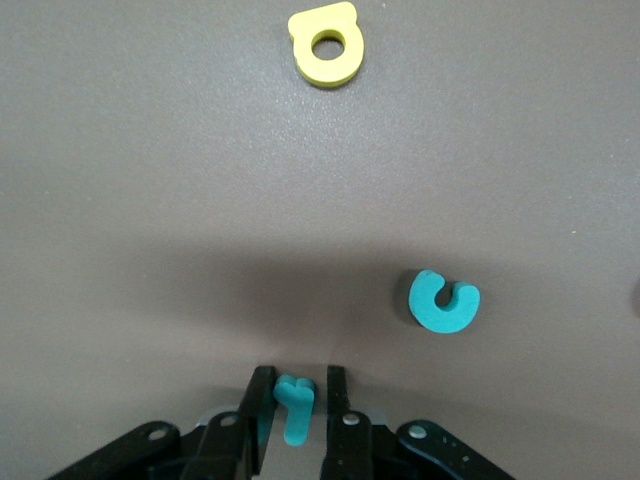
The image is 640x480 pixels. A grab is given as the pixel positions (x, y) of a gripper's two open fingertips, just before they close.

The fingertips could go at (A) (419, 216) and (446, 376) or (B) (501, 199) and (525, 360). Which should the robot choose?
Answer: A

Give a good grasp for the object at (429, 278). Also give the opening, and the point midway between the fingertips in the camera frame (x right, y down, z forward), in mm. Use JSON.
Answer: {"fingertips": [[418, 351], [460, 249]], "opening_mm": 43, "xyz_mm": [45, 22, 149]}

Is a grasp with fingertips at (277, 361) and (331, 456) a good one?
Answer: No

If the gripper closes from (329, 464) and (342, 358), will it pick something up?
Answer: No

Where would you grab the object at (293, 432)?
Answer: [[240, 418], [357, 401]]

